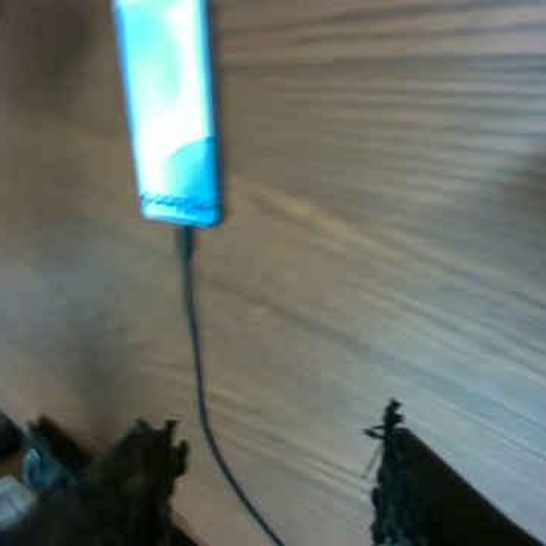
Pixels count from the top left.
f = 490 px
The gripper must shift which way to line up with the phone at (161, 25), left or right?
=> Left.
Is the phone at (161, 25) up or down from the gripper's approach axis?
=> Up.
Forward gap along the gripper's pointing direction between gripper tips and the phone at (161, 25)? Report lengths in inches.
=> About 10.2 inches.
